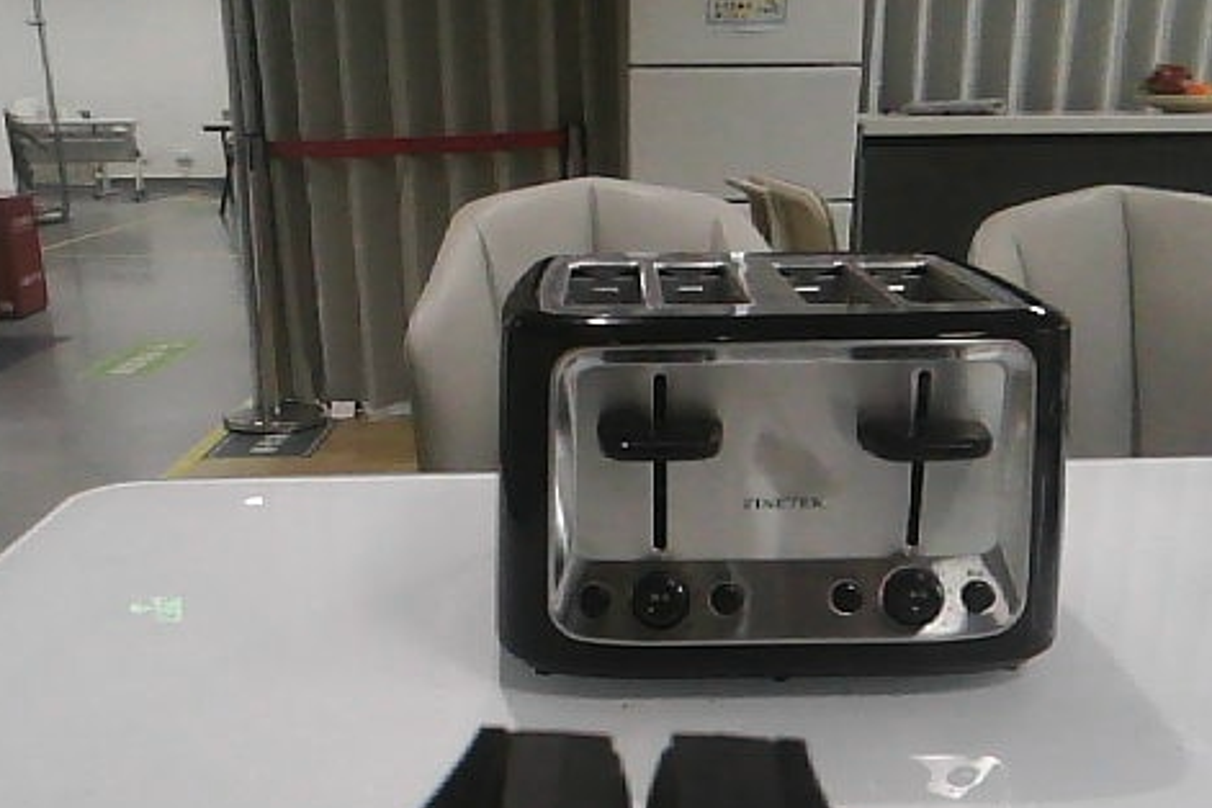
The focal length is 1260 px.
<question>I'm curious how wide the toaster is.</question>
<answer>253 mm</answer>
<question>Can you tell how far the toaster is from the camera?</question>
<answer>564 mm</answer>
